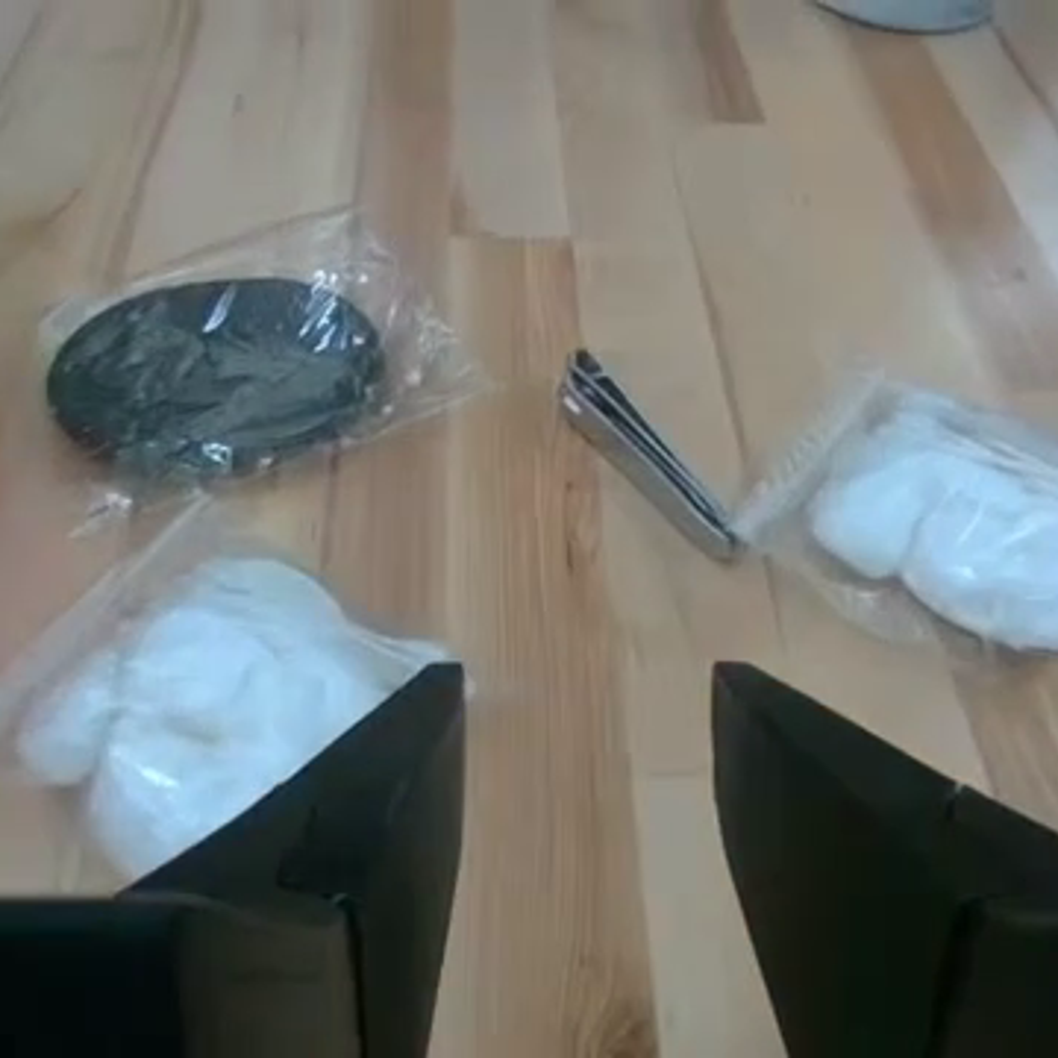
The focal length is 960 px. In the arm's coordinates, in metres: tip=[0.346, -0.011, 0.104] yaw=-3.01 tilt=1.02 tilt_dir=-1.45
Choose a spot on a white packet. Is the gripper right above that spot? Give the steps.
White packet: at (968, 530)
Spot straight below the gripper: (552, 968)
Gap right in the picture ≈ 0.110 m
Gap up in the picture ≈ 0.104 m
Picture right, in the arm's axes = (cos(yaw), sin(yaw)) = (cos(-3.01), sin(-3.01)) = (-0.991, -0.131)
Picture up, in the arm's axes = (-sin(yaw), cos(yaw)) = (0.131, -0.991)
Move = gap right · picture right + gap up · picture up = 0.110 · (-0.991, -0.131) + 0.104 · (0.131, -0.991) = (-0.095, -0.117) m
Target = tip + move = (0.346, -0.011) + (-0.095, -0.117) = (0.251, -0.128) m
Distance to move = √((-0.095)² + (-0.117)²) = 0.151 m
Lined up (within 0.02 m)? 0.151 ≥ 0.02, so no
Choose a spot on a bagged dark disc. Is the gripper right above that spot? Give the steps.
Bagged dark disc: at (218, 377)
Spot straight below the gripper: (552, 968)
Gap right in the picture ≈ -0.098 m
Gap up in the picture ≈ 0.161 m
Picture right, in the arm's axes = (cos(yaw), sin(yaw)) = (cos(-3.01), sin(-3.01)) = (-0.991, -0.131)
Picture up, in the arm's axes = (-sin(yaw), cos(yaw)) = (0.131, -0.991)
Move = gap right · picture right + gap up · picture up = -0.098 · (-0.991, -0.131) + 0.161 · (0.131, -0.991) = (0.118, -0.147) m
Target = tip + move = (0.346, -0.011) + (0.118, -0.147) = (0.464, -0.158) m
Distance to move = √(0.118² + (-0.147)²) = 0.189 m
Lined up (within 0.02 m)? 0.189 ≥ 0.02, so no
